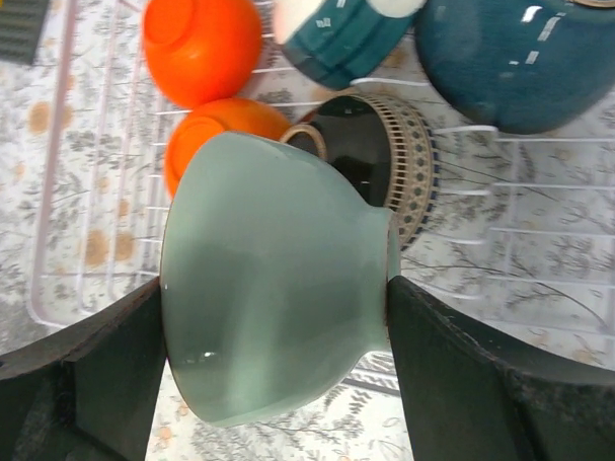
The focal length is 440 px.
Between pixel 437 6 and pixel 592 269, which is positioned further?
pixel 592 269

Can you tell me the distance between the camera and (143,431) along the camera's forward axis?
0.370ft

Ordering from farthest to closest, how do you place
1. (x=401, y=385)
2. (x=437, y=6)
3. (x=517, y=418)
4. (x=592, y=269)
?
1. (x=592, y=269)
2. (x=437, y=6)
3. (x=401, y=385)
4. (x=517, y=418)

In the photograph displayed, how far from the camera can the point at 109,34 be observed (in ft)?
1.527

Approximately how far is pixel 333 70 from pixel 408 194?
0.301 feet

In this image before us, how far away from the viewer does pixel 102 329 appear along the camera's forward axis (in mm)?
92

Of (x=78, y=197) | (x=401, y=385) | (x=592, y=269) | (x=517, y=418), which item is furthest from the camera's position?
(x=78, y=197)

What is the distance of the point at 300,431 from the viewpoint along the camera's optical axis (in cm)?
35.1

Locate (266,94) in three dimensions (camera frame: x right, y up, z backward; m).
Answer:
(-0.037, 0.121, -0.390)

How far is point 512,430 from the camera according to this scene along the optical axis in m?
0.069

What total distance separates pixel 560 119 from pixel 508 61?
50 millimetres

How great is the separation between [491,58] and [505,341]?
18.3 centimetres

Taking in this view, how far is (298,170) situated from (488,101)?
0.148 meters

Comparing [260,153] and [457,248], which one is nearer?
[260,153]

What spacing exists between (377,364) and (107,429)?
270 mm

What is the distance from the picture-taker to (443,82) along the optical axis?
0.250 metres

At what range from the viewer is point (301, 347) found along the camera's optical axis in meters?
0.133

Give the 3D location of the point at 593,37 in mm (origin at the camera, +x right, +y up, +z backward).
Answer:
(133, 90, -211)

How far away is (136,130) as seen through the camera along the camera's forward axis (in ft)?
1.442

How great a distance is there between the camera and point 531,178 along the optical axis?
1.020 ft

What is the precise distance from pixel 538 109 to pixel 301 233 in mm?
174

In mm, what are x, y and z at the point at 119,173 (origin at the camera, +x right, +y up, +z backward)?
(-196, 59, -442)

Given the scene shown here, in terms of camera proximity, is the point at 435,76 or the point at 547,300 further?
the point at 547,300
